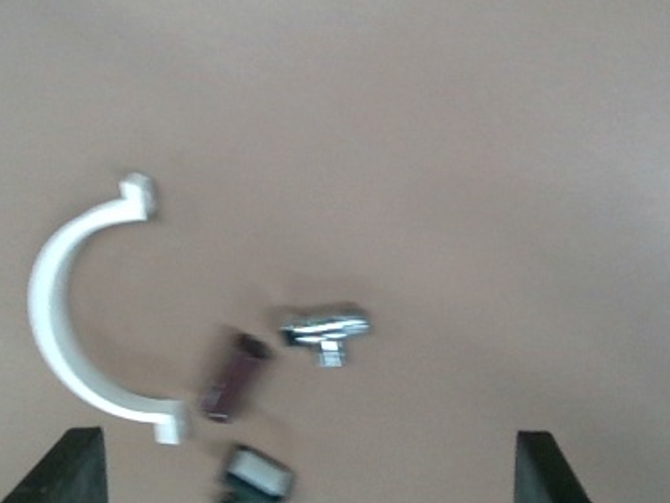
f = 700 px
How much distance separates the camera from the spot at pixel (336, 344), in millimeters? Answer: 501 millimeters
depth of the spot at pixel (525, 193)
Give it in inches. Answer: 18.6 inches
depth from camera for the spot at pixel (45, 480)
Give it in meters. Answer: 0.128 meters
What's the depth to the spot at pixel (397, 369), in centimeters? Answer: 51.6 centimeters
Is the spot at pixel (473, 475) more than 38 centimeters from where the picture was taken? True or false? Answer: true
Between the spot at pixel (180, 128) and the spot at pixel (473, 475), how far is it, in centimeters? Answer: 33.5 centimeters
